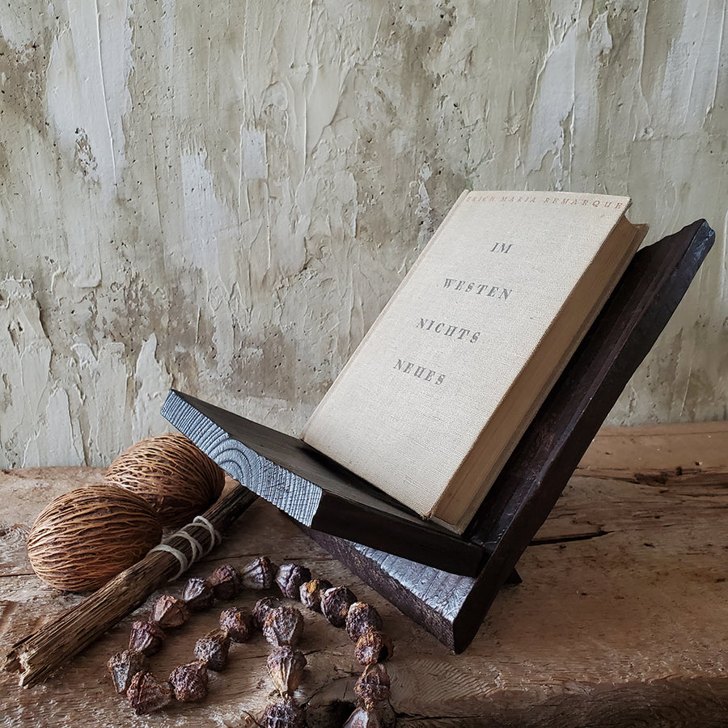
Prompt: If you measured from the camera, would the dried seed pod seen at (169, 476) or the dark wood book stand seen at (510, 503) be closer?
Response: the dark wood book stand

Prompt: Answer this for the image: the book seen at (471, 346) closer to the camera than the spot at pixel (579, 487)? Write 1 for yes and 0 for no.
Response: 1

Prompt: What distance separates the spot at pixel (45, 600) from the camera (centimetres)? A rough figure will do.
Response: 53 centimetres

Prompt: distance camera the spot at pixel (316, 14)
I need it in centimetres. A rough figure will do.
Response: 66 centimetres

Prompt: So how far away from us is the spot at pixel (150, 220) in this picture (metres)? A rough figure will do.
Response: 0.69 metres

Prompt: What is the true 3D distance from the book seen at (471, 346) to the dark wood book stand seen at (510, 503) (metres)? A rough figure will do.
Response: 0.08 metres

